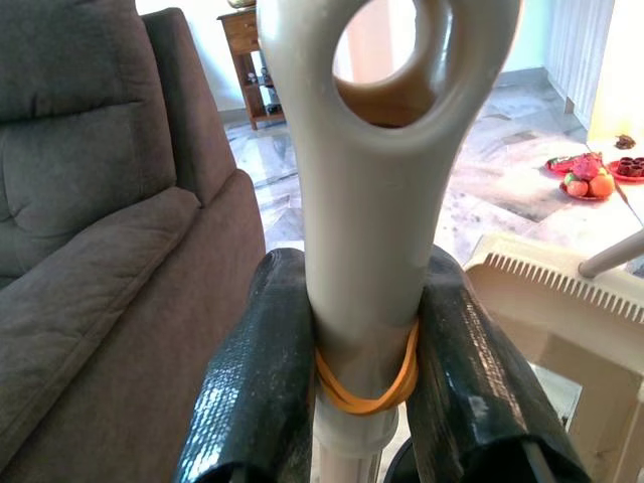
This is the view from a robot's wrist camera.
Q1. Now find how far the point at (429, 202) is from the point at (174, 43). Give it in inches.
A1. 37.1

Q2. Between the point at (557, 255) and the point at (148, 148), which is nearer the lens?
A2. point at (557, 255)

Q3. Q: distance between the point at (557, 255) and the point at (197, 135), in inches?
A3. 28.7

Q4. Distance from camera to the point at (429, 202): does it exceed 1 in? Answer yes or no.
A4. Yes.

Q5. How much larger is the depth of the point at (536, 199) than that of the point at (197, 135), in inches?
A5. 24.9

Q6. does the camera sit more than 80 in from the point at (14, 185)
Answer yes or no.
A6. No.

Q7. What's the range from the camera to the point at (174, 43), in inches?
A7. 33.2

